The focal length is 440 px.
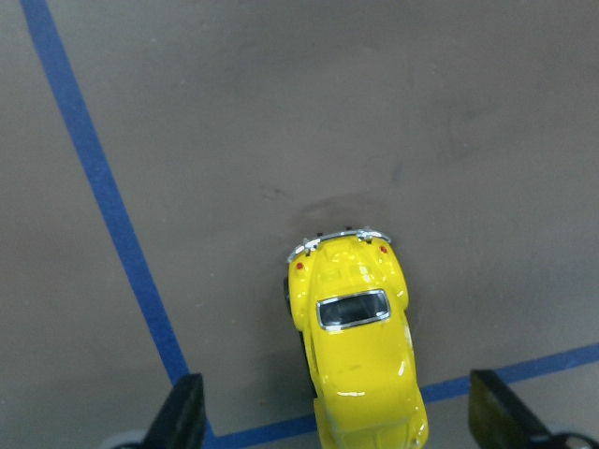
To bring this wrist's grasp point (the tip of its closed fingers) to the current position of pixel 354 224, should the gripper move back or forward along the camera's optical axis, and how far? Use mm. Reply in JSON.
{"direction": "forward", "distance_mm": 20}

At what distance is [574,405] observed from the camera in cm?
20.9

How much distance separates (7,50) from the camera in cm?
15.8

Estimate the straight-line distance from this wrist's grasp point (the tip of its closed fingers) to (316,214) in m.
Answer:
0.07

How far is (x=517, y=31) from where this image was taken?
0.16m

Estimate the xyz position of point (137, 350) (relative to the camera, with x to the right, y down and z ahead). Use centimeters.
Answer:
(-7.3, 5.6, 19.5)

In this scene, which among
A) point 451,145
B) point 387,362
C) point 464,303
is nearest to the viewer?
point 387,362

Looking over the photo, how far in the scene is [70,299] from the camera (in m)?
0.19

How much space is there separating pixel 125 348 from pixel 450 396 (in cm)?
15.2

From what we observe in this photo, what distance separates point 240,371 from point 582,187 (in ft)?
0.55

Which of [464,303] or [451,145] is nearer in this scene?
[451,145]

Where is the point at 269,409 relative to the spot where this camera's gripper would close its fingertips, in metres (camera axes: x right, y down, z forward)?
(-0.027, 0.030, 0.045)

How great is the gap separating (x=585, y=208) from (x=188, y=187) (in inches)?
6.44

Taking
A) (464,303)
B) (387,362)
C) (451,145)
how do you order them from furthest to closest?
(464,303) > (451,145) > (387,362)

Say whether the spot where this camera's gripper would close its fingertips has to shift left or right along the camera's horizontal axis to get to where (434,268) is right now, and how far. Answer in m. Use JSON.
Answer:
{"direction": "right", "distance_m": 0.045}

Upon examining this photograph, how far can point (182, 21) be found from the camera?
15.7 centimetres

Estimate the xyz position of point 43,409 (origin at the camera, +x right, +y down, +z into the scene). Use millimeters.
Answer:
(-121, 86, 202)

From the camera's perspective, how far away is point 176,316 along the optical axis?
190 mm

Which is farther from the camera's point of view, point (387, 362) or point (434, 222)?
point (434, 222)

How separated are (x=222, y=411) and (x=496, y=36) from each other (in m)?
0.20

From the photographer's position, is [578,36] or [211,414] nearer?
[578,36]

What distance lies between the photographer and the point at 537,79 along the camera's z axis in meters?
0.17

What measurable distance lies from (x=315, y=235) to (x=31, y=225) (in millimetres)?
116

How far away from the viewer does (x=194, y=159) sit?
0.17m

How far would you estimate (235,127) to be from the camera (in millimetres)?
168

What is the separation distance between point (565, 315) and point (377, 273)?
0.10m

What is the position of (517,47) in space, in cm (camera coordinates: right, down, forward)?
(8.0, -6.6, 16.2)
